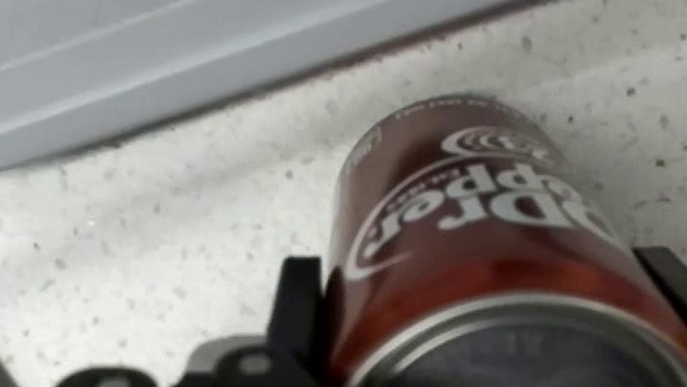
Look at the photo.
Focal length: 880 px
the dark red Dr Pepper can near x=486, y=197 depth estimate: 14.5 cm
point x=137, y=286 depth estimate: 22.7 cm
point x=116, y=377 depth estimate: 11.8 cm
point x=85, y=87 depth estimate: 19.6 cm
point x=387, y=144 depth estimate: 18.7 cm
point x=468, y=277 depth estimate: 12.4 cm
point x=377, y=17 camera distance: 18.6 cm
